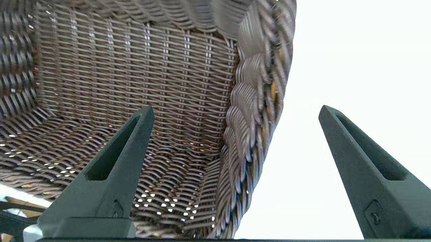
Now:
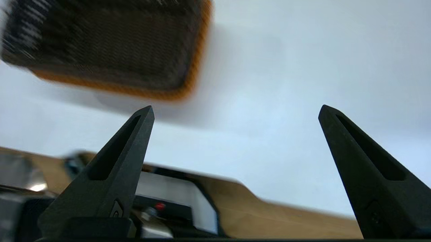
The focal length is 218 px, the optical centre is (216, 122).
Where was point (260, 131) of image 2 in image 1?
[328, 185]
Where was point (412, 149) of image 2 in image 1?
out of view
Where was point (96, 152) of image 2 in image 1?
hidden
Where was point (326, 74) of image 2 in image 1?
out of view
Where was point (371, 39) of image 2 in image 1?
out of view
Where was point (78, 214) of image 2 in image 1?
on the gripper
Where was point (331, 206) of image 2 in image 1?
out of view
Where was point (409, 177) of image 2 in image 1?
on the gripper
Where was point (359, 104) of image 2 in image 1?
out of view
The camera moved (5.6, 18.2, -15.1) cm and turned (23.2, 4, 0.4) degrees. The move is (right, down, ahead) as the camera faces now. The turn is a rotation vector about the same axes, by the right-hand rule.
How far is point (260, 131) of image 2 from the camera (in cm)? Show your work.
In image 1: (328, 185)
Lens distortion: small
With the camera's turn undone = (328, 185) rotated by (-23.2, -4, -0.4) degrees = (333, 294)
Disparity in y = 294 - 131 = 163 px
Pixels from centre = 294 - 122 = 172 px
Depth = (focal length · move down - pixels from centre · move ahead) / disparity = (218 · 18.2 - 172 · (-15.1)) / 163 = (3967.6 - (-2597.2)) / 163 = 6564.8 / 163 = 40.3 cm
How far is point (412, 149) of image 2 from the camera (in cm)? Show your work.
In image 1: out of view, so can't triangulate
Depth ≈ 37.2 cm
